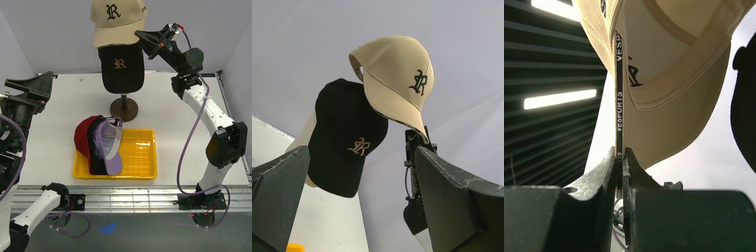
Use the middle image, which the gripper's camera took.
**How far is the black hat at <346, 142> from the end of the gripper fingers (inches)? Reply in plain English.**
The distance separating the black hat at <346, 142> from the fingertips is 11in.

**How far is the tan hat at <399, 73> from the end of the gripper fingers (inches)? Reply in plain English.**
The distance separating the tan hat at <399, 73> from the fingertips is 10in.

